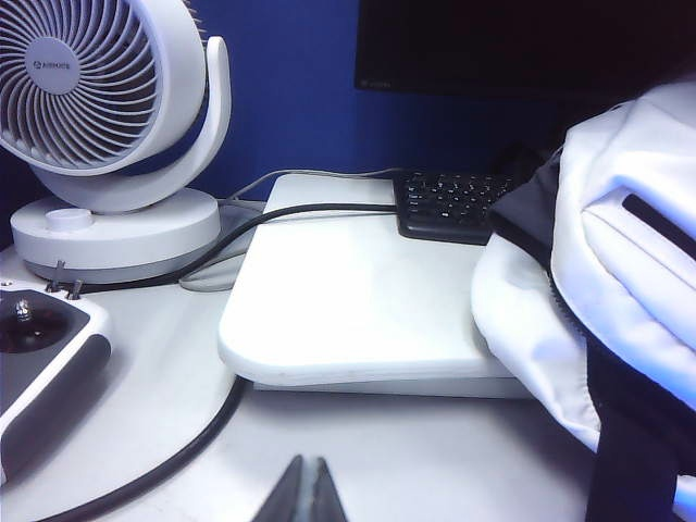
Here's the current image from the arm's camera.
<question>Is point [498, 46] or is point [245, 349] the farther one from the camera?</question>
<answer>When point [498, 46] and point [245, 349] are compared by camera distance, the farther is point [498, 46].</answer>
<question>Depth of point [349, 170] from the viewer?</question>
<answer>In this image, the depth of point [349, 170] is roughly 74.9 cm.</answer>
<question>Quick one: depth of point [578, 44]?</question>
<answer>Measured from the camera, point [578, 44] is 54.8 cm away.</answer>
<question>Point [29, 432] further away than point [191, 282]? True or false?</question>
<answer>False</answer>
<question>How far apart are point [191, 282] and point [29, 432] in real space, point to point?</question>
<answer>As the crow flies, point [191, 282] to point [29, 432] is 24.4 cm.</answer>
